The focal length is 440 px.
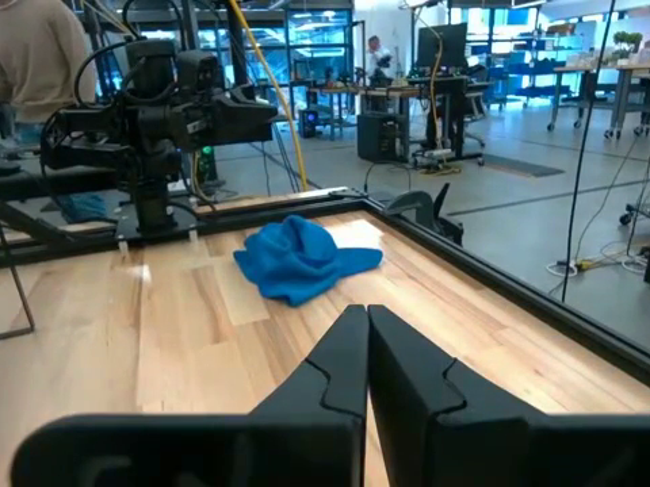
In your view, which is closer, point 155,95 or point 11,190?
point 155,95

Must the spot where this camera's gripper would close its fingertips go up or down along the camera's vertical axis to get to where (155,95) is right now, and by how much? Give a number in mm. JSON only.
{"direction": "up", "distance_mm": 226}

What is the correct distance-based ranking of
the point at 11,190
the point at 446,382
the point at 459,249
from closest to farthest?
the point at 446,382, the point at 459,249, the point at 11,190

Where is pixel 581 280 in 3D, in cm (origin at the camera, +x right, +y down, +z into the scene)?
(136.4, 19.8, 229.8)

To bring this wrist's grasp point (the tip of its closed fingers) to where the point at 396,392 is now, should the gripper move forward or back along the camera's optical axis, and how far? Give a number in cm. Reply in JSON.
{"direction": "back", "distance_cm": 2.8}

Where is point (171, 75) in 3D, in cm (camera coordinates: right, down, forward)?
(-21.3, -23.4, 61.1)

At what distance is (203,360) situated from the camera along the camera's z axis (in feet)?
1.323

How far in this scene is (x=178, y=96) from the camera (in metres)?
0.587

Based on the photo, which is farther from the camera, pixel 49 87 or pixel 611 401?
pixel 49 87

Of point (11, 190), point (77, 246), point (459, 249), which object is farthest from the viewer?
point (11, 190)

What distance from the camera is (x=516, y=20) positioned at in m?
4.864

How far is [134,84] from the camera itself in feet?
1.996

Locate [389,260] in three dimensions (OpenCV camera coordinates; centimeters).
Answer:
(8.7, 2.3, 59.5)

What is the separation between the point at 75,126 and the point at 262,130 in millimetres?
355

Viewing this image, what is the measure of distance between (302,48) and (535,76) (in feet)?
8.886

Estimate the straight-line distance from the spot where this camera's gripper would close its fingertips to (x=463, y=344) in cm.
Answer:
33.5

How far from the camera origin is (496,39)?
493.2cm

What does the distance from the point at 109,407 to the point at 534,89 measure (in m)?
5.683

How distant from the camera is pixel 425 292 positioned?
1.663 ft

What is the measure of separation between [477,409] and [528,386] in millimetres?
344

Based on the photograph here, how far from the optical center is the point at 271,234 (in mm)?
577

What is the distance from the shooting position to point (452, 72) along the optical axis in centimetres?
409.0

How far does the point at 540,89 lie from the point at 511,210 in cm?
258.2

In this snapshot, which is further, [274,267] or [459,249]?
[459,249]

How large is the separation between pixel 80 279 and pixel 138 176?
0.591ft

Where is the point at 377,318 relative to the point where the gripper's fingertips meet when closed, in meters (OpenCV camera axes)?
(-0.001, -0.002, -0.012)

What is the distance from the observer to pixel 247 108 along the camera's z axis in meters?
0.584
